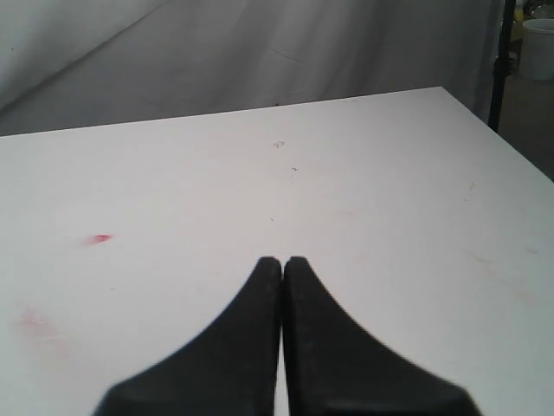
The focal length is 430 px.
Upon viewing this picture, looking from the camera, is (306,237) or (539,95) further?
(539,95)

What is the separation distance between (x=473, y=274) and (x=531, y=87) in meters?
2.382

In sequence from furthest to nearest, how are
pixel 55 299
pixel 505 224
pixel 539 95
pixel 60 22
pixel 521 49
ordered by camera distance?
1. pixel 521 49
2. pixel 539 95
3. pixel 60 22
4. pixel 505 224
5. pixel 55 299

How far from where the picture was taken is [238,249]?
406 millimetres

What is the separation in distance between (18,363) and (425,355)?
0.296 meters

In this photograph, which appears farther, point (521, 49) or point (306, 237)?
point (521, 49)

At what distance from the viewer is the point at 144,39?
2.838 feet

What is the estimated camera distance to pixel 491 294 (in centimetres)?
33.8

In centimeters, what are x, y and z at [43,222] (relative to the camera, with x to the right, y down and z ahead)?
(-25.2, 3.3, 46.6)

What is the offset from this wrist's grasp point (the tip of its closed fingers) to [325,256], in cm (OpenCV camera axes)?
(4.3, 2.5, 26.8)

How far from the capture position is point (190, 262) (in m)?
0.396

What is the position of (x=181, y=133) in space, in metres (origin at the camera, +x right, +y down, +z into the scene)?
(-0.139, -0.086, 0.628)

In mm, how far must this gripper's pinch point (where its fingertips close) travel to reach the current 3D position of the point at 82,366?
257

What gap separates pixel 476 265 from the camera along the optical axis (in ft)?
1.196

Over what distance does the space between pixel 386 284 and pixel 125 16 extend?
2.448 ft

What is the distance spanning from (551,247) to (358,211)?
0.170 m

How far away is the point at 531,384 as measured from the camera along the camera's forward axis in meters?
0.276

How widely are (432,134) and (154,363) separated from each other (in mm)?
433

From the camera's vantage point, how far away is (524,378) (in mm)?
279

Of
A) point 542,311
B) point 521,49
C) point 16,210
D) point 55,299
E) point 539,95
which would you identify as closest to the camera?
point 542,311

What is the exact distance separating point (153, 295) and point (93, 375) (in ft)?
0.255

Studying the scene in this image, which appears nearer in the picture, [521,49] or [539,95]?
[539,95]

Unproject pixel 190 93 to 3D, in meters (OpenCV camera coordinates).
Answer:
(-0.187, -0.215, 0.937)

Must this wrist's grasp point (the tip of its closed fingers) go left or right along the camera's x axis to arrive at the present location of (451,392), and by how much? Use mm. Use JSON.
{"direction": "right", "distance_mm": 21}

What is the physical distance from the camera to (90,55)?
863 millimetres

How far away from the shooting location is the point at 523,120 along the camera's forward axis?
6.572 ft

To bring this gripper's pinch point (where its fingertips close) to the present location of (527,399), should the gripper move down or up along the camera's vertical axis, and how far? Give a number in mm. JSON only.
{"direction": "down", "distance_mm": 96}
